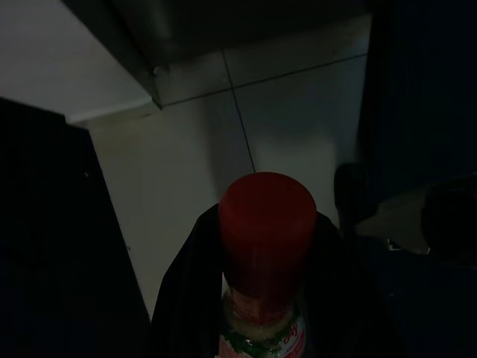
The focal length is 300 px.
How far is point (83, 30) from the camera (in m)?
0.286
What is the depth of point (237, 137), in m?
0.674
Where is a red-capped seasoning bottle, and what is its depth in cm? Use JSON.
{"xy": [267, 210], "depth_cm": 7.3}
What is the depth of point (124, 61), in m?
0.415
